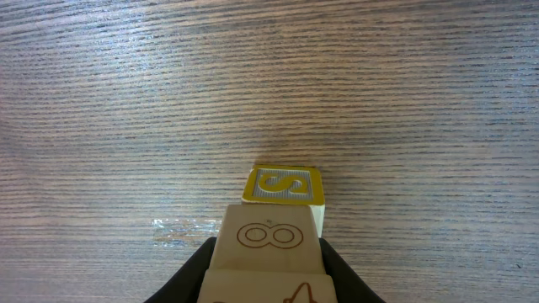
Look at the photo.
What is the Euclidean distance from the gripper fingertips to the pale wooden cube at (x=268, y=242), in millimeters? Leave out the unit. 17
